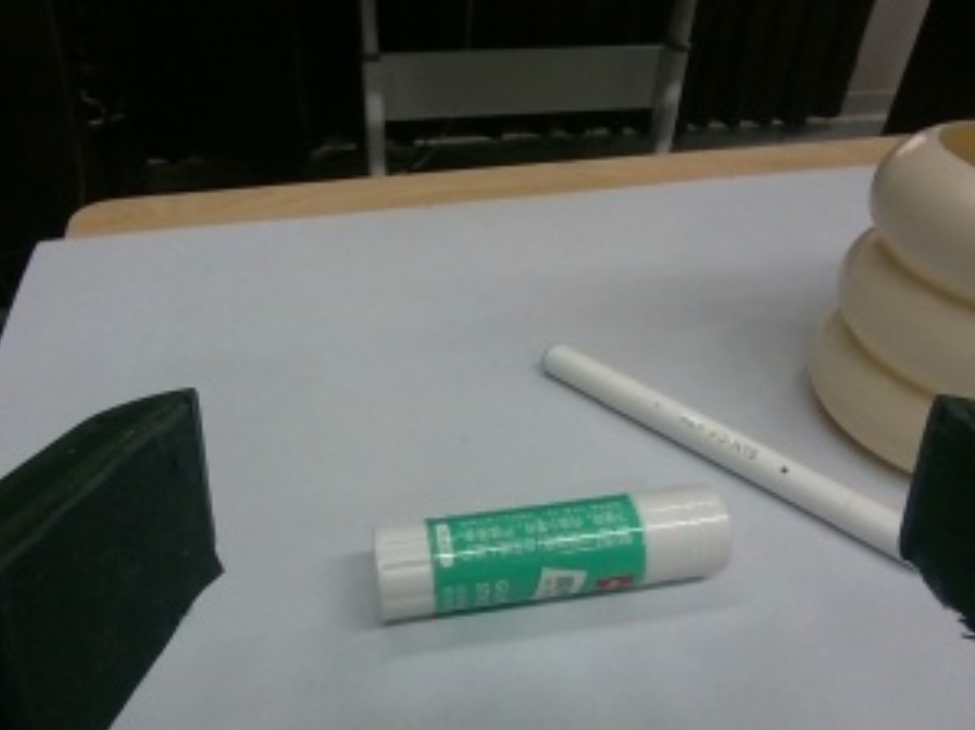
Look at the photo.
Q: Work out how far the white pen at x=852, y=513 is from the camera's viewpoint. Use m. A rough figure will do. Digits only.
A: 0.22
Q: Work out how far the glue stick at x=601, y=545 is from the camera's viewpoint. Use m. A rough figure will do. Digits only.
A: 0.19
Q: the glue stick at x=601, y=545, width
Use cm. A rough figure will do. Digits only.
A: 2
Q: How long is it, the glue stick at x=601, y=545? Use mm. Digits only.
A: 95
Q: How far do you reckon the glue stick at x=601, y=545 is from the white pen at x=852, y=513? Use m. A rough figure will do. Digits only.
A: 0.09
